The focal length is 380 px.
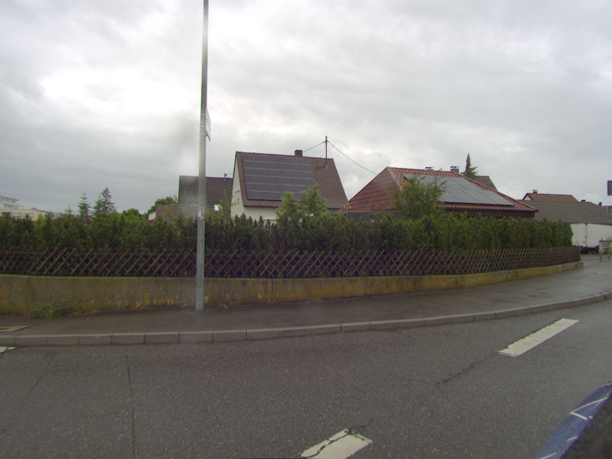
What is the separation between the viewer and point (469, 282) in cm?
968

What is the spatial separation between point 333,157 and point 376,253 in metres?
28.6

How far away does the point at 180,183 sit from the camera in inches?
2001

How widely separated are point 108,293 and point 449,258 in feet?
25.6

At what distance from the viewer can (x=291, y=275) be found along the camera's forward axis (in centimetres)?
807

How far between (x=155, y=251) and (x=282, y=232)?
267 cm

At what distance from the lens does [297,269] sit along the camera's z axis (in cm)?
827

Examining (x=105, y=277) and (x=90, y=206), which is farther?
(x=90, y=206)

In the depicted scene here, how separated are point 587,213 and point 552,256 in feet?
94.9

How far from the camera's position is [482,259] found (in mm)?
10201

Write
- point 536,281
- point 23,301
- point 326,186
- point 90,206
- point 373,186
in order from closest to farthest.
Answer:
1. point 23,301
2. point 536,281
3. point 373,186
4. point 326,186
5. point 90,206

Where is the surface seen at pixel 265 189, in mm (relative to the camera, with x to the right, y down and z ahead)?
(-3394, -3197, 31104)

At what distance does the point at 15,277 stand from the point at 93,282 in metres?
1.68

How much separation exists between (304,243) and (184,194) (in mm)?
44648

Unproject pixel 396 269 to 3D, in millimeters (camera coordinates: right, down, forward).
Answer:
(2087, 893, 8981)

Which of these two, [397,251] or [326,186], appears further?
[326,186]

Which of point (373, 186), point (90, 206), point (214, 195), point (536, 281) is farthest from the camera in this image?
point (214, 195)

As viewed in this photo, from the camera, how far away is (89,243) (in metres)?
7.63

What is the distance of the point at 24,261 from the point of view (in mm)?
7798

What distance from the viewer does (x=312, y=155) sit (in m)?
35.6

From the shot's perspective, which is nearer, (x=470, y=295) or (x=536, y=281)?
(x=470, y=295)

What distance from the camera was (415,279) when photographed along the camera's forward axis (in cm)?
906

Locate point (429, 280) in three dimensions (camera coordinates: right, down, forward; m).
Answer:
(2.90, 1.15, 9.21)
